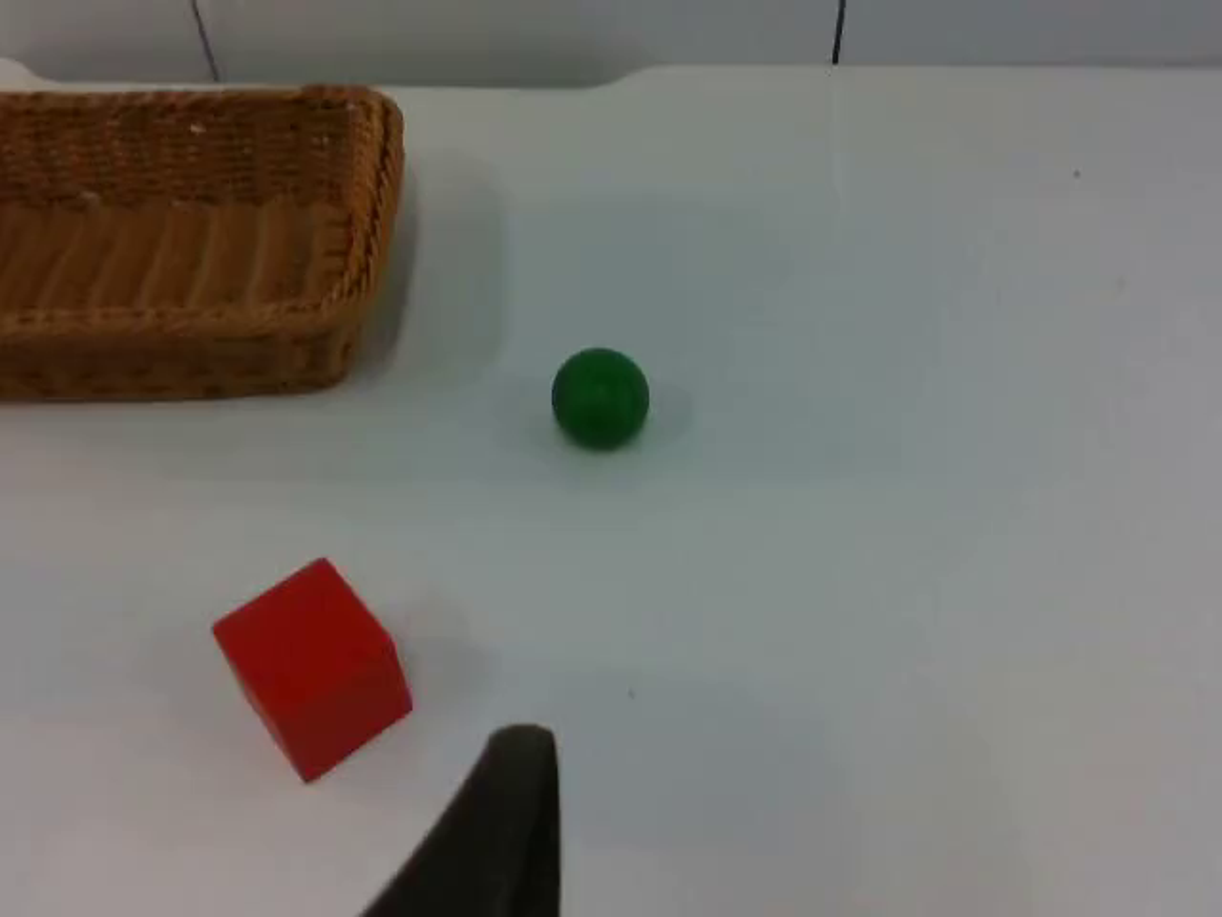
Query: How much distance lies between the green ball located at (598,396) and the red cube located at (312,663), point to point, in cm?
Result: Estimated: 17.2cm.
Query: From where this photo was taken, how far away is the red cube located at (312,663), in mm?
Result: I'd say 404mm.
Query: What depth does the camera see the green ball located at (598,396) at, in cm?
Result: The green ball located at (598,396) sits about 50.3cm away.
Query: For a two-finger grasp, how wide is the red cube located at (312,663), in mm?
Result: Something like 50mm.
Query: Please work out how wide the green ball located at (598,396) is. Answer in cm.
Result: Just about 4.3cm.
